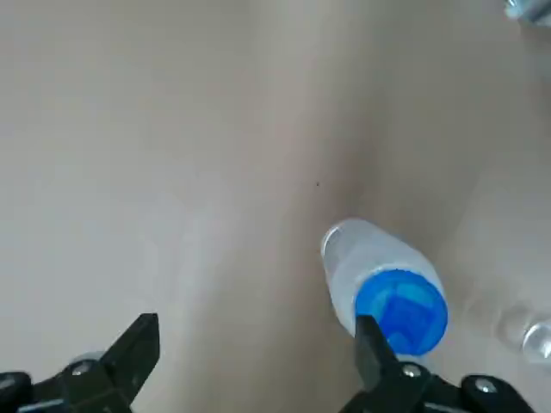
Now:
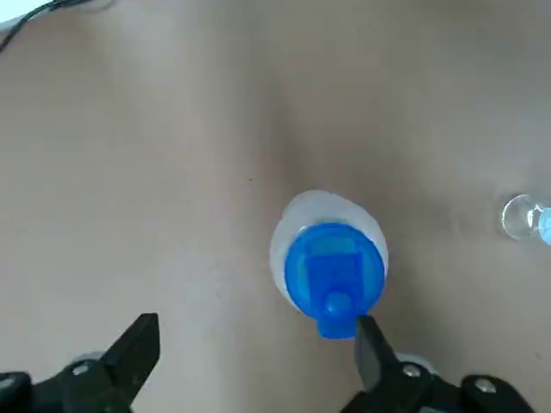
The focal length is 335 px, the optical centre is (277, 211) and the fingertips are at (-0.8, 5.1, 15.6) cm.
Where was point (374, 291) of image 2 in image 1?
[430, 343]
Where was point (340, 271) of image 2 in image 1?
[412, 317]
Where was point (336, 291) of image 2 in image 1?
[400, 331]
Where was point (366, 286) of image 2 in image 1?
[426, 337]
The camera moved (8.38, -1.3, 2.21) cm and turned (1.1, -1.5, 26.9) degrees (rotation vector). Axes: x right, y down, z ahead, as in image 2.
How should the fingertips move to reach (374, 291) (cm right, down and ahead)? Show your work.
In image 1: (430, 343)
Lens distortion: small
With the camera's turn undone = (430, 343) rotated by (-1.1, 1.5, -26.9) degrees = (487, 265)
Parallax in x = 487 - 374 = 113 px
Pixels from centre = 487 - 277 = 210 px
Depth = (focal length * move right - pixels from centre * move ahead) / parallax = (335 * 8.38 - 210 * 2.21) / 113 = (2807.3 - 464.1) / 113 = 2343.2 / 113 = 20.7 cm
Right of the camera = (x - centre x) * depth / focal length = (374 - 277) * 20.7 / 335 = 6.0 cm
Down from the camera = (y - centre y) * depth / focal length = (291 - 211) * 20.7 / 335 = 4.9 cm
Offset = (right, down, depth) - fingertips = (6.0, 4.9, 20.7) - (-0.8, 5.1, 15.6) = (6.8, -0.2, 5.1) cm
Would closing now pinch that exact spot? no
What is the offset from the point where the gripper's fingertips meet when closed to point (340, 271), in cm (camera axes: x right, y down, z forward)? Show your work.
In image 1: (412, 317)
Lens distortion: small
With the camera's turn undone = (412, 317) rotated by (-1.1, 1.5, -26.9) degrees = (458, 249)
Parallax in x = 458 - 340 = 118 px
Pixels from centre = 458 - 277 = 181 px
Depth = (focal length * move right - pixels from centre * move ahead) / parallax = (335 * 8.38 - 181 * 2.21) / 118 = (2807.3 - 400.01) / 118 = 2407.29 / 118 = 20.4 cm
Right of the camera = (x - centre x) * depth / focal length = (340 - 277) * 20.4 / 335 = 3.8 cm
Down from the camera = (y - centre y) * depth / focal length = (271 - 211) * 20.4 / 335 = 3.7 cm
Offset = (right, down, depth) - fingertips = (3.8, 3.7, 20.4) - (-0.8, 5.1, 15.6) = (4.6, -1.4, 4.8) cm
Would closing now pinch that exact spot? no
